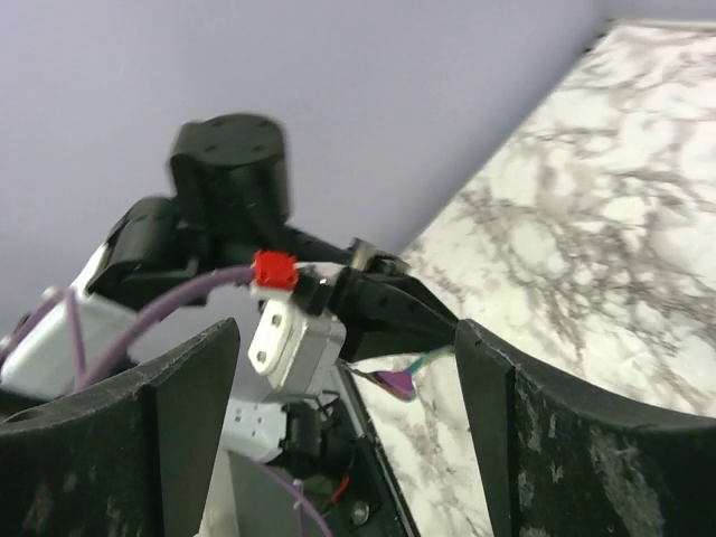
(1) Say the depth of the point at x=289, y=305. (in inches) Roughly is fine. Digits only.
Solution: 8
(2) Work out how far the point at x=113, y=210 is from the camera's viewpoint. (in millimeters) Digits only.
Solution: 657
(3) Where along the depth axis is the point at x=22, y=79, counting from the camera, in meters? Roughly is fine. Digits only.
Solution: 0.54
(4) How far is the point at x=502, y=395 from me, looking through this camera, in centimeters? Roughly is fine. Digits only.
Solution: 10
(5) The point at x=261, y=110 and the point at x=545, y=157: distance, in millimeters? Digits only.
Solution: 437
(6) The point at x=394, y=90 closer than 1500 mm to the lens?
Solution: yep
